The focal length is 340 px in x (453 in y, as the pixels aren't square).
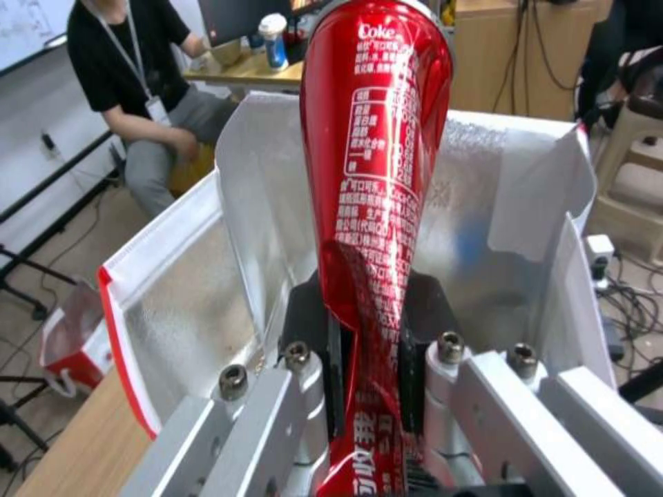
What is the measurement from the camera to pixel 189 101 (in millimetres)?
1684

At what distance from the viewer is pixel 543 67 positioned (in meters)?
1.192

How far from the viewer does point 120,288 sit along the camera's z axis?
0.802 feet

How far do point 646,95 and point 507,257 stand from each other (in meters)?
1.473

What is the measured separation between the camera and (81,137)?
89.63 inches

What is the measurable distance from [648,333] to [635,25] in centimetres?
99.2

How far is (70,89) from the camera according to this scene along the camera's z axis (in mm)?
2165

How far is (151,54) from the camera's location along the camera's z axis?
154.4 cm

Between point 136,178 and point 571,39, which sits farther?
point 136,178

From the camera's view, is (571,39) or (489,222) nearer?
(489,222)

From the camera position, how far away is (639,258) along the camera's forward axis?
143.7 cm

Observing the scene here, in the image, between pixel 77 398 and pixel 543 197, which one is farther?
pixel 77 398

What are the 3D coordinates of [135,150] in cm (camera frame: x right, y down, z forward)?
(-89.2, -34.7, 151.6)

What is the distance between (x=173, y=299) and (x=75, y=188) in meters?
2.584

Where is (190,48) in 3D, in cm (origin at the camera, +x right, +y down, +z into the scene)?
(-69.6, -75.7, 164.7)

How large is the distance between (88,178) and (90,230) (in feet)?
1.130

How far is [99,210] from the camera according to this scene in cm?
231.4
